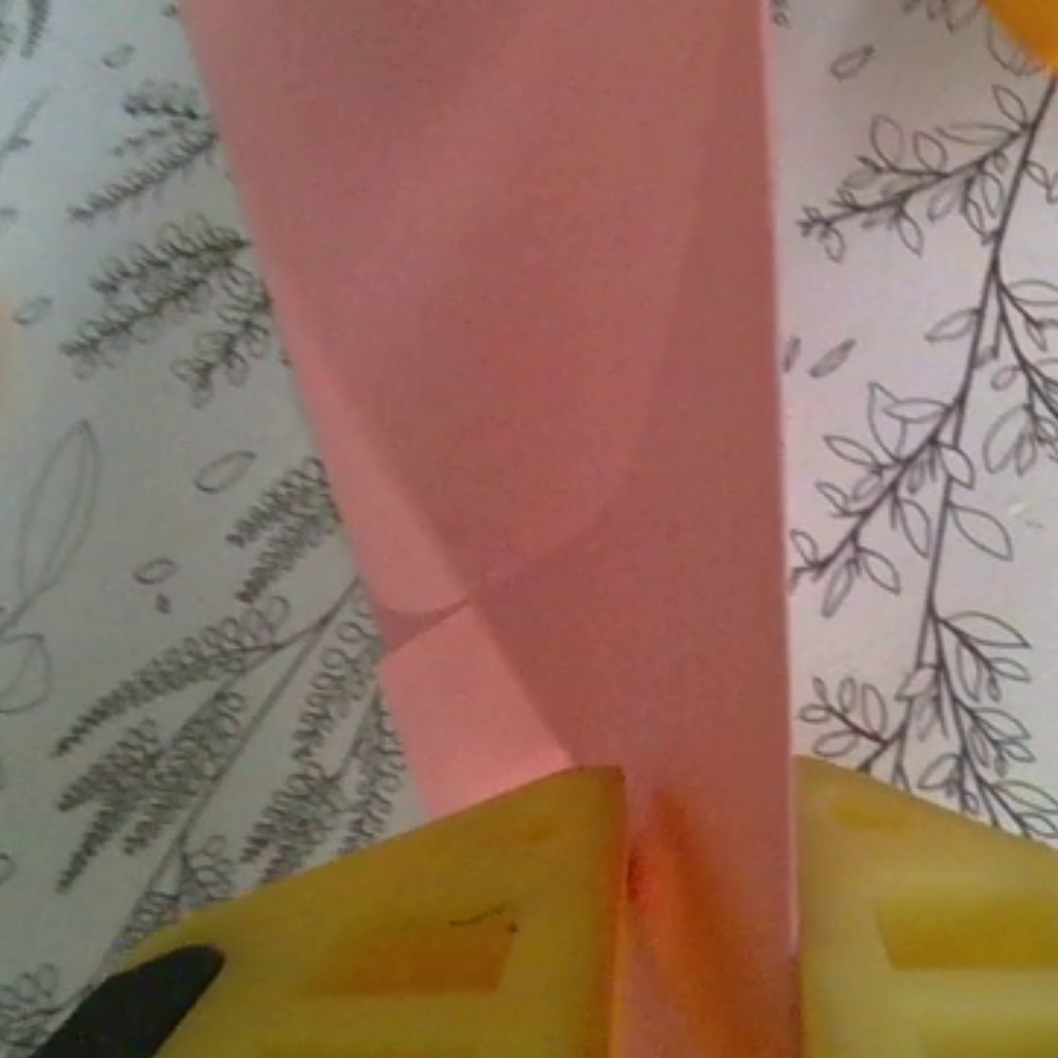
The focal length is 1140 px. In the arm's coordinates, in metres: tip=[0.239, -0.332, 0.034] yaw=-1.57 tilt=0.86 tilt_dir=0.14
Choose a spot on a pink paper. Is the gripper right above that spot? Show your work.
Pink paper: at (480, 56)
Spot straight below the gripper: (692, 818)
Error right in the image ≈ -0.023 m
Error up in the image ≈ 0.082 m
Image right, in the arm's axes = (cos(yaw), sin(yaw)) = (cos(-1.57), sin(-1.57)) = (0.001, -1.000)
Image up, in the arm's axes = (-sin(yaw), cos(yaw)) = (1.000, 0.001)
Move = error right · image right + error up · image up = -0.023 · (0.001, -1.000) + 0.082 · (1.000, 0.001) = (0.082, 0.023) m
Target = tip + move = (0.239, -0.332) + (0.082, 0.023) = (0.321, -0.309) m
Distance to move = √(0.082² + 0.023²) = 0.085 m
Lined up (within 0.02 m)? 0.085 ≥ 0.02, so no
